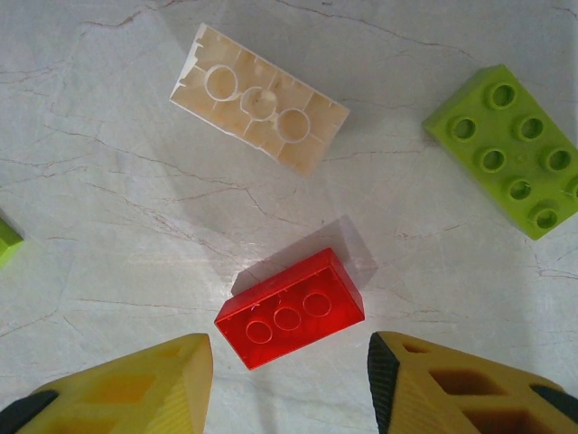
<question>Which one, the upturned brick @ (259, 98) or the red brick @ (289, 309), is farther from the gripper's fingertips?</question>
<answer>The upturned brick.</answer>
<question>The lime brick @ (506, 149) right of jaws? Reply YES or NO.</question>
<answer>YES.</answer>
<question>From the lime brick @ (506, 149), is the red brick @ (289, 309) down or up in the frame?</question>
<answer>Down.</answer>
